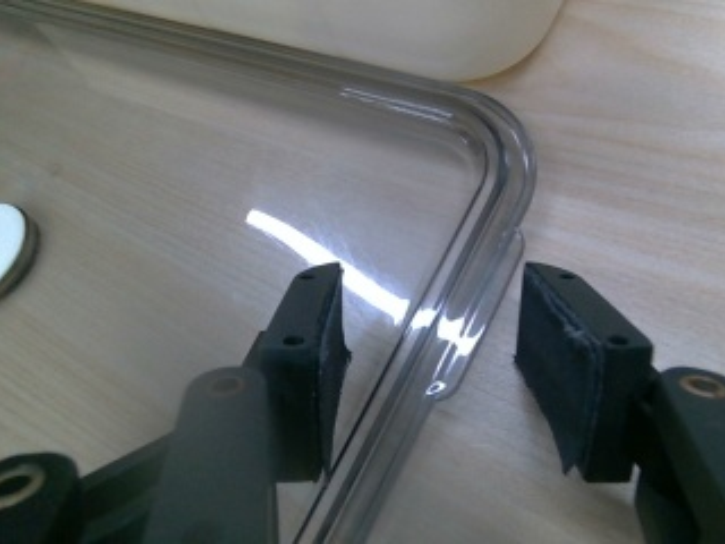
1. Along the viewing direction, how far away is the spot at pixel (390, 325)? Give it in centimeters. Just the number.
12.0
2. For the spot at pixel (316, 71) and the spot at pixel (438, 150), whose distance to the camera is larger?
spot at pixel (316, 71)
3. Find the depth of the spot at pixel (461, 80). Give it in centimeters. Just the number.
14.1
4. What distance separates the spot at pixel (50, 397) from the camera? Give it in centimeters. Just the number.
13.9
5. Depth reading at the spot at pixel (164, 386)? Give it in centimeters. Just the number.
13.1
6. Depth reading at the spot at pixel (714, 125)? Give it in centimeters. Just the number.
11.8
7. Let me check the distance from the spot at pixel (164, 386) to the spot at pixel (390, 325). Give it in centimeters. Just the number.
6.2
